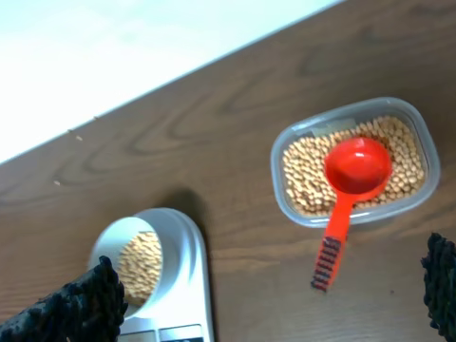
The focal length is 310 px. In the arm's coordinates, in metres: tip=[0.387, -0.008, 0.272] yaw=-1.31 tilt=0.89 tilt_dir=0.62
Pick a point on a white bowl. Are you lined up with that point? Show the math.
White bowl: at (126, 227)
Going straight down, the gripper lands at: (364, 292)
Error right in the picture ≈ -0.285 m
Error up in the picture ≈ 0.078 m
Picture right, in the arm's axes = (cos(yaw), sin(yaw)) = (cos(-1.31), sin(-1.31)) = (0.258, -0.966)
Picture up, in the arm's axes = (-sin(yaw), cos(yaw)) = (0.966, 0.258)
Move = error right × picture right + error up × picture up = -0.285 × (0.258, -0.966) + 0.078 × (0.966, 0.258) = (0.002, 0.295) m
Goal = tip + move = (0.387, -0.008) + (0.002, 0.295) = (0.389, 0.287) m
Distance to move = √(0.002² + 0.295²) = 0.295 m
Lined up (within 0.02 m)? 0.295 ≥ 0.02, so no
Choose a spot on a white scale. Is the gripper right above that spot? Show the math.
White scale: at (175, 319)
Going straight down, the gripper lands at: (364, 292)
Error right in the picture ≈ -0.234 m
Error up in the picture ≈ -0.034 m
Picture right, in the arm's axes = (cos(yaw), sin(yaw)) = (cos(-1.31), sin(-1.31)) = (0.258, -0.966)
Picture up, in the arm's axes = (-sin(yaw), cos(yaw)) = (0.966, 0.258)
Move = error right × picture right + error up × picture up = -0.234 × (0.258, -0.966) + (-0.034) × (0.966, 0.258) = (-0.093, 0.217) m
Goal = tip + move = (0.387, -0.008) + (-0.093, 0.217) = (0.294, 0.209) m
Distance to move = √((-0.093)² + 0.217²) = 0.236 m
Lined up (within 0.02 m)? 0.236 ≥ 0.02, so no
